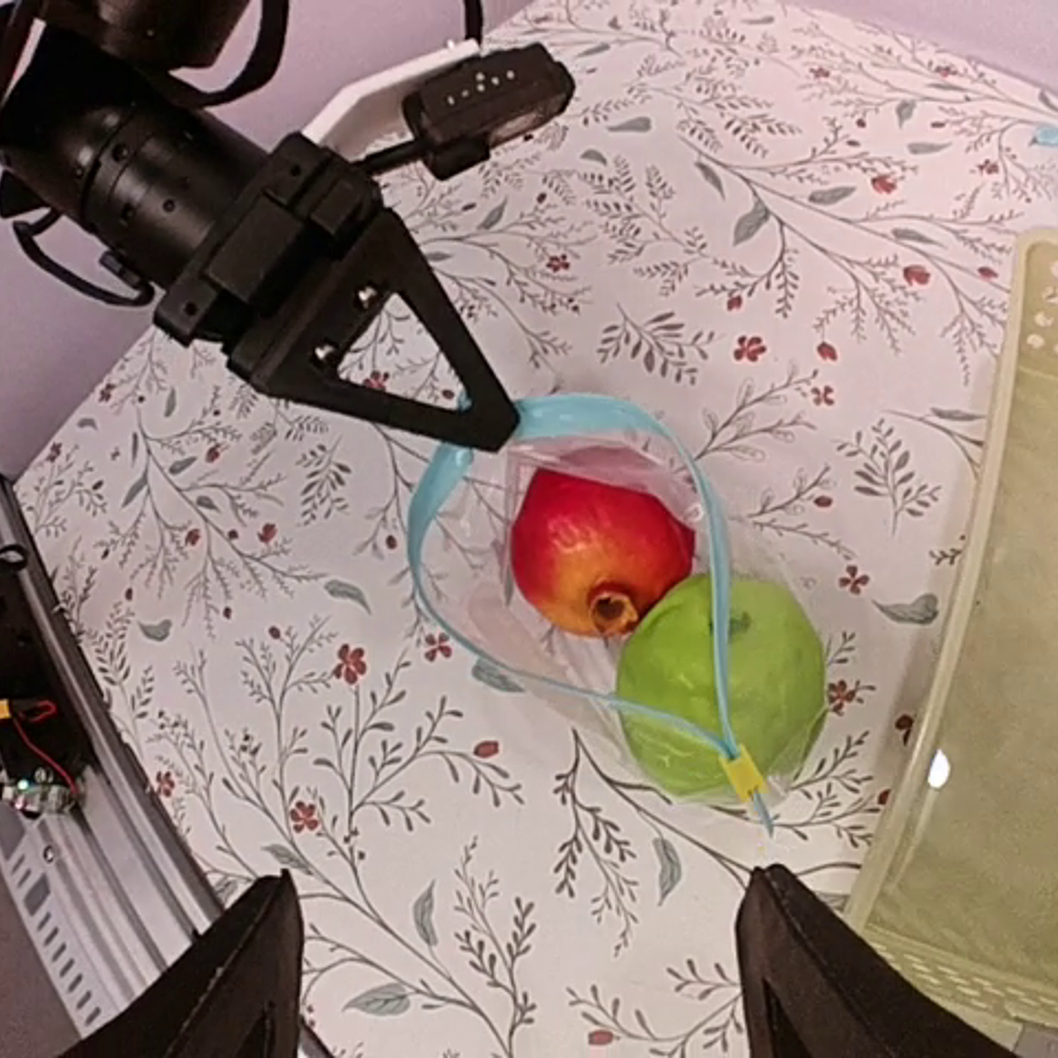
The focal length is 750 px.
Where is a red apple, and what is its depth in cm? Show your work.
Pixel: (602, 549)
Edges: (580, 634), (617, 486)
Size in the image = √((617 - 580)² + (634 - 486)²) = 153 px
Physical size ≈ 5.5 cm
Depth = focal length × physical size / size in the image = 750 × 5.5 / 153 = 27.0 cm
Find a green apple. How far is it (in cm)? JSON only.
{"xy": [774, 644], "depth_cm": 22.7}
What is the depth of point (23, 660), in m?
0.402
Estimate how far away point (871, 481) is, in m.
0.308
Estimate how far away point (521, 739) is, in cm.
31.2
